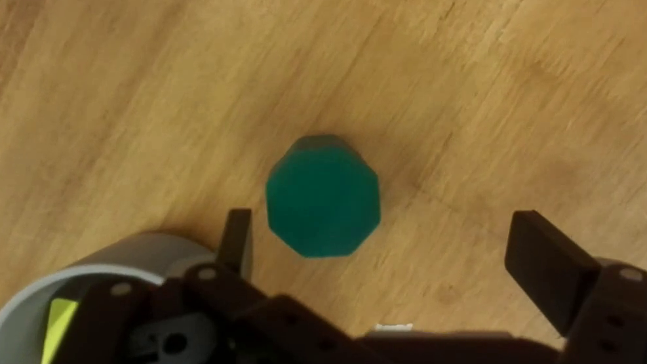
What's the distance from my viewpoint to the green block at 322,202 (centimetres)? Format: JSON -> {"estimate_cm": 15.5}
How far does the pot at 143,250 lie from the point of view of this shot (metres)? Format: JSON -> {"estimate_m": 0.168}
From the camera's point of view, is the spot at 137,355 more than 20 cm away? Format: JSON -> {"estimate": false}
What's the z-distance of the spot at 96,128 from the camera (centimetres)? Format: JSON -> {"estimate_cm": 19.0}
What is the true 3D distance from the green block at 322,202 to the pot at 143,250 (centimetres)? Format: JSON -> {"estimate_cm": 6.7}
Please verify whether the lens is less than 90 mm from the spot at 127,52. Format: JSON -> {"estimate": false}
